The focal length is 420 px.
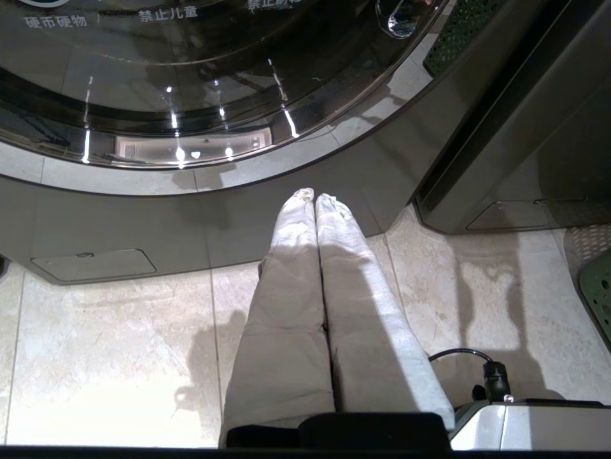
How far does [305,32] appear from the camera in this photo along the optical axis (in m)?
0.336

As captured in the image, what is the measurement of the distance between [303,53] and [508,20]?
18.3 cm

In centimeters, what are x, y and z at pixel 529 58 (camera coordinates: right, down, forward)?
(23.9, -18.3, 46.3)

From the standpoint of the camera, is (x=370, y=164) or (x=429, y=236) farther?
(x=429, y=236)

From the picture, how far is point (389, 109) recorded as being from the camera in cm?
43.4

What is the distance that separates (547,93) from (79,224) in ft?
1.867

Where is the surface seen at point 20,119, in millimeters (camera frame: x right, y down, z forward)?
(-242, -93, 336)

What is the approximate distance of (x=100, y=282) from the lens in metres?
0.712

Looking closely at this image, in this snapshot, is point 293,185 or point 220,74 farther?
point 293,185

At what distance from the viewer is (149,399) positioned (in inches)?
25.82

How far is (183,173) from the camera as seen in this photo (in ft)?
1.417

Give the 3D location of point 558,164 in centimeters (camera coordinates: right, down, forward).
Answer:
(34.9, -9.0, 60.1)

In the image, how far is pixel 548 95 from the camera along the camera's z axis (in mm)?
480

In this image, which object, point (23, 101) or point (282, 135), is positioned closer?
point (23, 101)

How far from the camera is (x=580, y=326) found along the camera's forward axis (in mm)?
774

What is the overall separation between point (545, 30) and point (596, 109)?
0.407 feet

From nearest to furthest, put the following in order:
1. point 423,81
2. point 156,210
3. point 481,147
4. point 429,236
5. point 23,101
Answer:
1. point 23,101
2. point 423,81
3. point 156,210
4. point 481,147
5. point 429,236

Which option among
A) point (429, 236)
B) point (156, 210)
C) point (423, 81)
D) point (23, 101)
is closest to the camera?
point (23, 101)

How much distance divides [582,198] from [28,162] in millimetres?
789

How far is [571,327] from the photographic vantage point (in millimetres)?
772

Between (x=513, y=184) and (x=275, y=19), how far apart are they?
478mm

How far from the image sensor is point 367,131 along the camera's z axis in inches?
17.85

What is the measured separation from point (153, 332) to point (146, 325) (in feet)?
0.059
